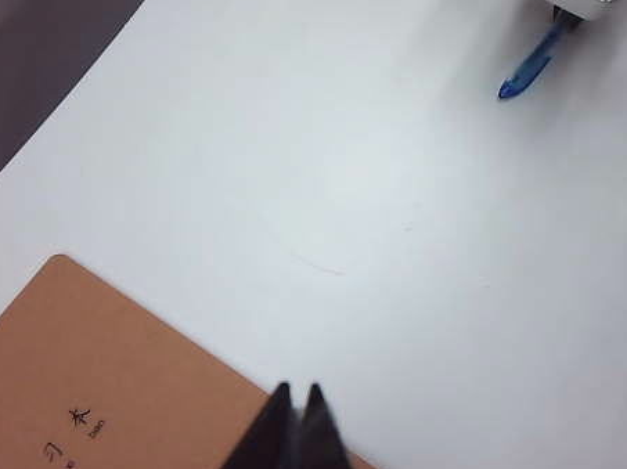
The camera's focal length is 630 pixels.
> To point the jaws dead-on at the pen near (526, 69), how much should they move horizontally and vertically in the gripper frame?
Move 12.4 centimetres right and 8.0 centimetres down.
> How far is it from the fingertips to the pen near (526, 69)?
The gap is 38.0 centimetres.
